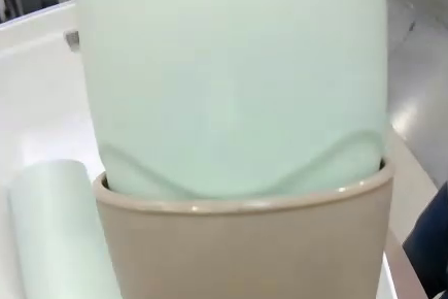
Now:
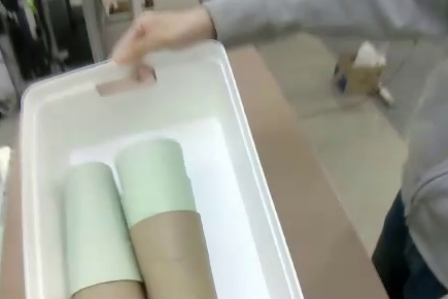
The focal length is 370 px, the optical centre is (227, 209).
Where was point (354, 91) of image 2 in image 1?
hidden
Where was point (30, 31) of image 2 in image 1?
out of view
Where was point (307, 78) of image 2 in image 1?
hidden
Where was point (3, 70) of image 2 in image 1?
out of view
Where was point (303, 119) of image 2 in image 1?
hidden
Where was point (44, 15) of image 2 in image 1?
out of view
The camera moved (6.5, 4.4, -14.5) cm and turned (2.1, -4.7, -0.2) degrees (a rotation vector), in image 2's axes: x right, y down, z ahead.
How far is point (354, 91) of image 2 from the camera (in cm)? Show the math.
In image 1: hidden, so can't triangulate
Estimated depth ~ 225.6 cm
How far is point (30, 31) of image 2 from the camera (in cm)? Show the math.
In image 1: out of view, so can't triangulate
Estimated depth ~ 211.0 cm
